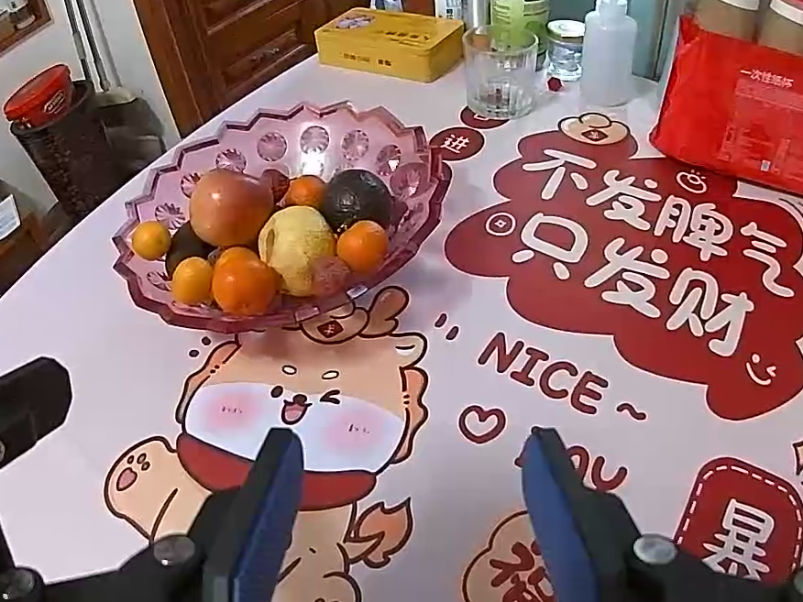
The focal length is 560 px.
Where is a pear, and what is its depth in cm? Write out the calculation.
Location: (295, 237)
Edges: (273, 268), (328, 226)
Size in pixels = sqrt((328 - 273)^2 + (268 - 226)^2) = 69 px
Physical size: about 5.1 cm
Distance from the camera = focal length * physical size / size in pixels = 560 * 5.1 / 69 = 41.4 cm
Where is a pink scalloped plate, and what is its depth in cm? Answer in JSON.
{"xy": [310, 137], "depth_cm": 52.0}
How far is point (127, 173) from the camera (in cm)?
149.2
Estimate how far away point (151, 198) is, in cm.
46.0
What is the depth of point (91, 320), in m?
0.452
